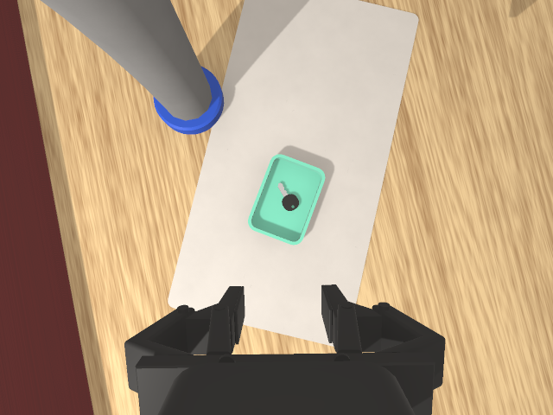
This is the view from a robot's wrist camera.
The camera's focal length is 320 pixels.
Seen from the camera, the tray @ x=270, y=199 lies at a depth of 43.1 cm.
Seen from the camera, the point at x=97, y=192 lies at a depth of 43.3 cm.
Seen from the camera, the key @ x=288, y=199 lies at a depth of 42.8 cm.
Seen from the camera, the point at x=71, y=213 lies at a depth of 43.1 cm.
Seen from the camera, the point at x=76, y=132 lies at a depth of 43.8 cm.
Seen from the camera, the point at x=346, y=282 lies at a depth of 42.9 cm.
